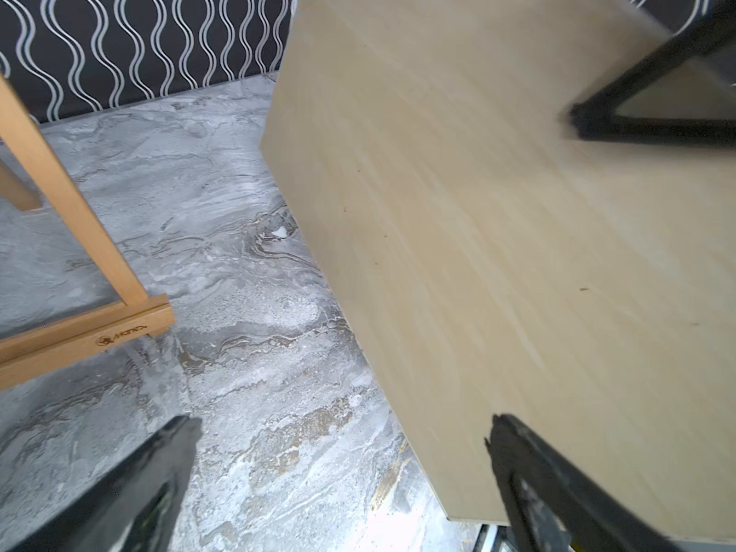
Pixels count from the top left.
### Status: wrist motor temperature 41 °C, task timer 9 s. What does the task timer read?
The task timer reads 9 s.

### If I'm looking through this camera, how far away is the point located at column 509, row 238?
Around 197 millimeters.

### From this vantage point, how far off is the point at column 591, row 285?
Estimated at 173 millimeters.

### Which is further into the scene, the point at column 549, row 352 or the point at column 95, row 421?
The farther one is the point at column 95, row 421.

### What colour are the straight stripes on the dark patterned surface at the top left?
They're wavy, not straight, and whitish.

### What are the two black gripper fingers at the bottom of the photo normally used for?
They are used for grasping and holding things.

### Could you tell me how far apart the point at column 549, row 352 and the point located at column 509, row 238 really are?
I get 67 millimeters.

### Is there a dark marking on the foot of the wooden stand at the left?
Yes, there is.

